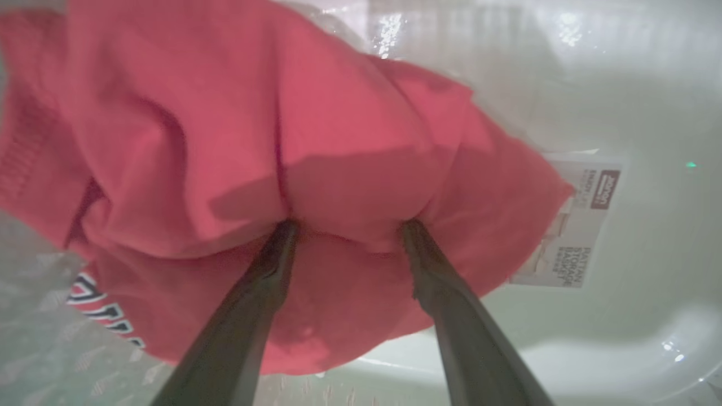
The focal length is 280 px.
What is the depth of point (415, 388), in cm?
16.3
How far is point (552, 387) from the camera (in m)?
0.150
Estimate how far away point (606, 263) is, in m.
0.121
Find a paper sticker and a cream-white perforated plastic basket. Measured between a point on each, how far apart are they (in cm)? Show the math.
Paper sticker: pixel (580, 226), depth ≈ 11.9 cm
Cream-white perforated plastic basket: pixel (649, 282), depth ≈ 11.7 cm
Difference across the image ≈ 4.2 cm
Depth difference = 11.9 − 11.7 = 0.2 cm
Distance = √(difference across the image² + depth difference²) = √(4.2² + 0.2²) = 4.2 cm
